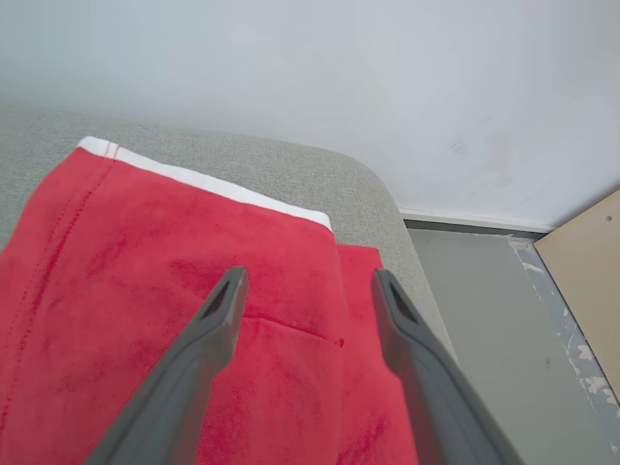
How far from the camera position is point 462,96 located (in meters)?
0.51

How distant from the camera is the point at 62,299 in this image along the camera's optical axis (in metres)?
0.15

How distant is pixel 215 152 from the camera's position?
1.005ft

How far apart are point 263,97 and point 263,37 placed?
87 millimetres

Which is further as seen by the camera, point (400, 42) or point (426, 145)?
point (426, 145)

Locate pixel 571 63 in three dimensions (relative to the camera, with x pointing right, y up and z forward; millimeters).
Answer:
(411, 266, 479)

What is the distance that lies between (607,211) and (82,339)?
1.12m

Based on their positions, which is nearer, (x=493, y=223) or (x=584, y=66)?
(x=584, y=66)

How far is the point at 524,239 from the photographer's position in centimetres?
103.7

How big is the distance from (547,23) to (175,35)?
0.49m

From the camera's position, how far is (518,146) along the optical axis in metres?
0.64

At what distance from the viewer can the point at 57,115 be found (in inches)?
10.67

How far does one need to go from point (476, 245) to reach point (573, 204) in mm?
276

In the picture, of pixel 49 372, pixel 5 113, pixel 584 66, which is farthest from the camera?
pixel 584 66

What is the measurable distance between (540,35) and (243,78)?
423mm

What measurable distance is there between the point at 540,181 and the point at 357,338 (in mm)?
771

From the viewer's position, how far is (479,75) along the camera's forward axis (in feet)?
1.57

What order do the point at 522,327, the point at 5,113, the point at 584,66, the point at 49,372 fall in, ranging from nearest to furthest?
the point at 49,372 < the point at 5,113 < the point at 584,66 < the point at 522,327

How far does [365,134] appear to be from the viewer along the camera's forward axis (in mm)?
557

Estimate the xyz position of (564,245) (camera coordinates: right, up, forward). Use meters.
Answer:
(0.755, -0.038, 0.922)

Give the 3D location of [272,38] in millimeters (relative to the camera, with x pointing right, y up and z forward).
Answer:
(-48, 244, 396)

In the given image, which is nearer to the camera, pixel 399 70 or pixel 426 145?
pixel 399 70

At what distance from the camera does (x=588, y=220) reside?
0.85 meters
